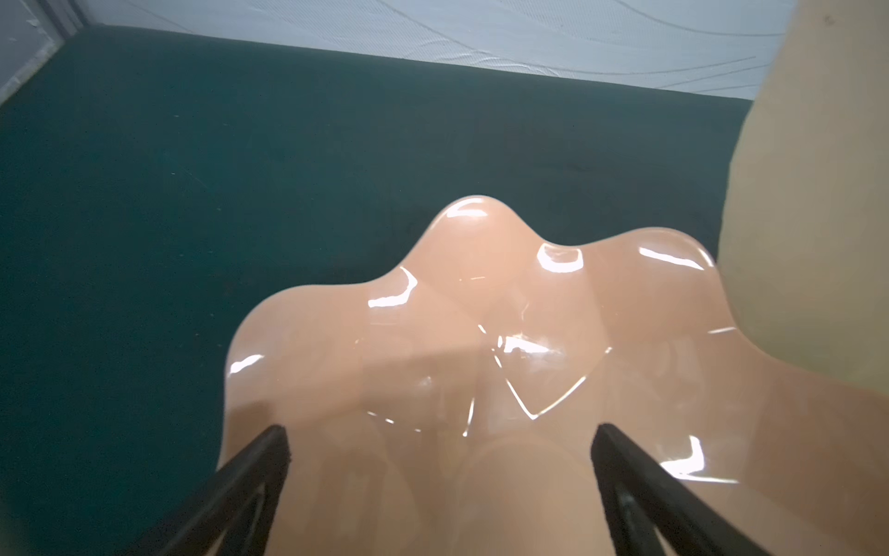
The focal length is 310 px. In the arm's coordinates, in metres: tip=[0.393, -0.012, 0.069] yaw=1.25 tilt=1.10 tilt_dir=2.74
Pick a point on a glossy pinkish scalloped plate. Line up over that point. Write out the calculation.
Glossy pinkish scalloped plate: at (480, 298)
Spot straight below the gripper: (425, 468)
Gap right in the picture ≈ 0.023 m
Gap up in the picture ≈ 0.066 m
Picture right, in the arm's axes = (cos(yaw), sin(yaw)) = (cos(1.25), sin(1.25)) = (0.315, 0.949)
Picture up, in the arm's axes = (-sin(yaw), cos(yaw)) = (-0.949, 0.315)
Move = gap right × picture right + gap up × picture up = 0.023 × (0.315, 0.949) + 0.066 × (-0.949, 0.315) = (-0.055, 0.043) m
New position = tip + move = (0.393, -0.012) + (-0.055, 0.043) = (0.338, 0.031) m
Length of the move = √((-0.055)² + 0.043²) = 0.070 m
Lined up already (within 0.02 m)? 0.070 ≥ 0.02, so no
